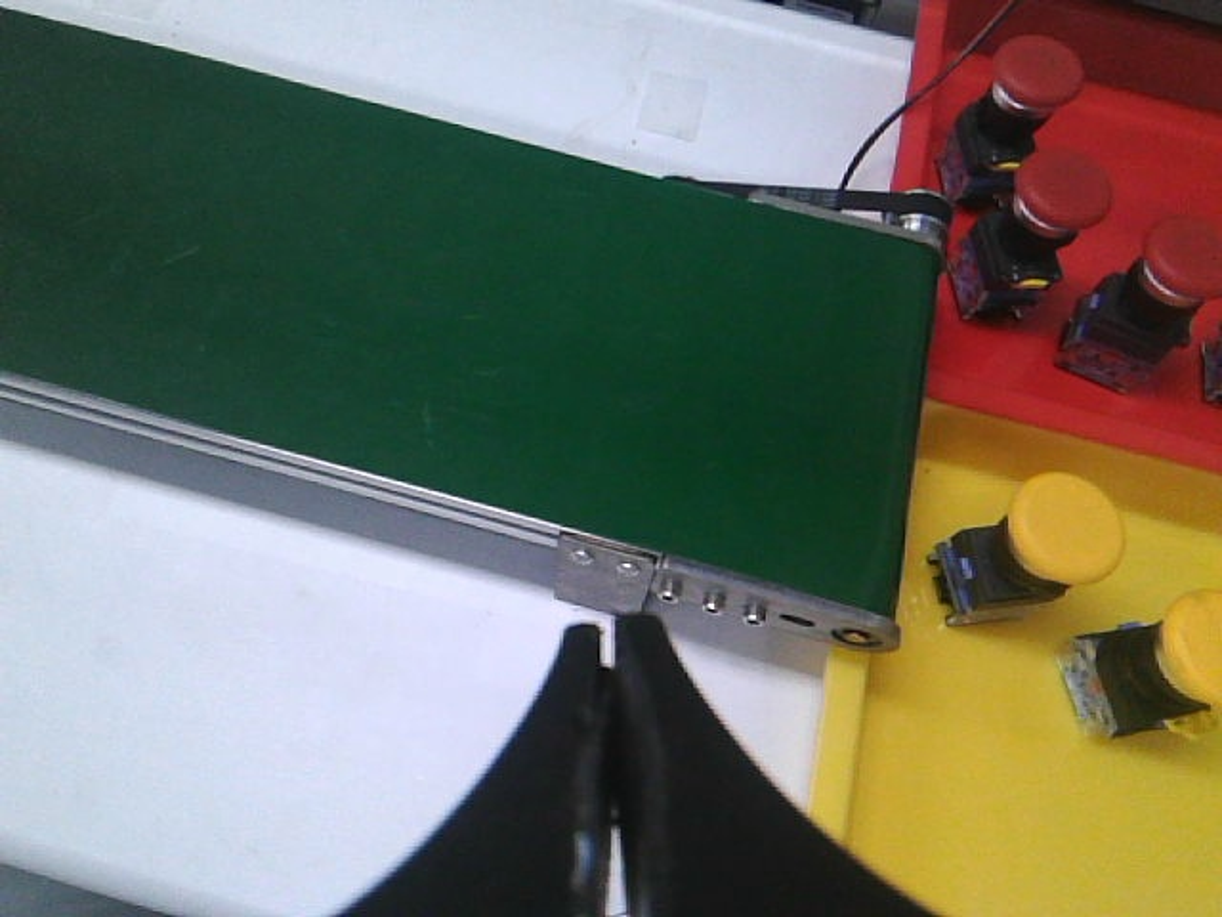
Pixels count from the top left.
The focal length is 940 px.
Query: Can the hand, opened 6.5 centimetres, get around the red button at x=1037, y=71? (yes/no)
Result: Yes
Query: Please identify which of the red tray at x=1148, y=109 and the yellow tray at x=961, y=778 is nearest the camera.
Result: The yellow tray
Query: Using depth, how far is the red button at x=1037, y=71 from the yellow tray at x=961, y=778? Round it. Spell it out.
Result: Twenty-nine centimetres
